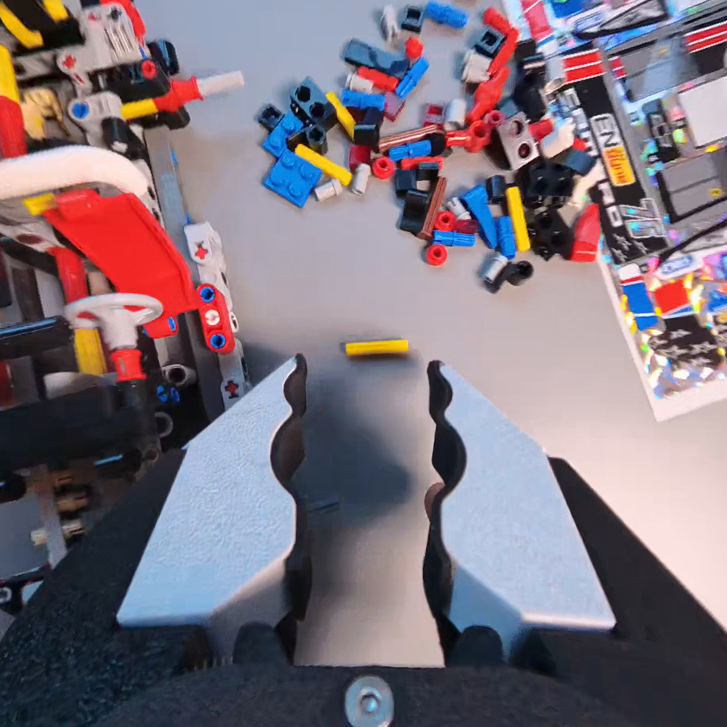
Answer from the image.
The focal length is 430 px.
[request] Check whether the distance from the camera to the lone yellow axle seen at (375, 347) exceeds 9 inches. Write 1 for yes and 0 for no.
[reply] 0
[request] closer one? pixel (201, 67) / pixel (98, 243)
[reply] Pretty sure it's pixel (98, 243).
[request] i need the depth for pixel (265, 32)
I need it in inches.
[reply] Looks like 7.1 inches.
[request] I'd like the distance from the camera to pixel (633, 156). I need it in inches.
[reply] Depth: 6.7 inches.
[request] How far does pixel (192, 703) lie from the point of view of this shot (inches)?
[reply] Pixel (192, 703) sits about 1.8 inches away.
